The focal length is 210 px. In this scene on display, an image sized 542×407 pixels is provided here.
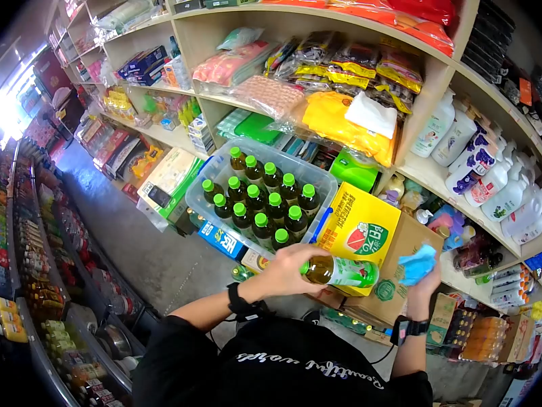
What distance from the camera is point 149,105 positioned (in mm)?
1174

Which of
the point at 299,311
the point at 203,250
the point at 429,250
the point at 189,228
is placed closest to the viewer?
the point at 429,250

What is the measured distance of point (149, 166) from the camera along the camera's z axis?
1.097 metres

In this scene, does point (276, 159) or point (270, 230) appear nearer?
point (270, 230)

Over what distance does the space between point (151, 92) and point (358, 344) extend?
229.9 centimetres

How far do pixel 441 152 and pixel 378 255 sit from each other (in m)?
0.414

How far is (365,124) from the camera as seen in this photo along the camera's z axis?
503mm

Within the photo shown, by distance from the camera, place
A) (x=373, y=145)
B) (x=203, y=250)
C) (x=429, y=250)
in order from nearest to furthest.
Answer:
(x=429, y=250) < (x=373, y=145) < (x=203, y=250)

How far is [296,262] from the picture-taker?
1.147 ft

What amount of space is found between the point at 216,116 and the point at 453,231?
3.785ft

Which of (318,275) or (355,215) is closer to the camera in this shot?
(318,275)

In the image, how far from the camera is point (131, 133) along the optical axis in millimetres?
1444

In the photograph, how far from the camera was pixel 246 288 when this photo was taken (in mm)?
360

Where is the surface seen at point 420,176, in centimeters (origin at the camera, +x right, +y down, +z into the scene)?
(46.2, -8.4, 52.0)

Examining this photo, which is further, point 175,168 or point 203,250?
point 203,250

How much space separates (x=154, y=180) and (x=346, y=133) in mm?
928

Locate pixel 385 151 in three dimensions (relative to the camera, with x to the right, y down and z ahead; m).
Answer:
(0.316, -0.145, 0.501)

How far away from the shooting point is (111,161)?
128.1 cm

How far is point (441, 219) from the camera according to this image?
623 mm

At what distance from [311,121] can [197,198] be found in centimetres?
41.2

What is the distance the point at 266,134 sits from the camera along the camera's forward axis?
0.835 meters

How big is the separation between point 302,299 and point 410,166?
1.241m

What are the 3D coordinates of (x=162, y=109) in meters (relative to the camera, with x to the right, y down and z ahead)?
(-0.728, -0.626, 1.152)
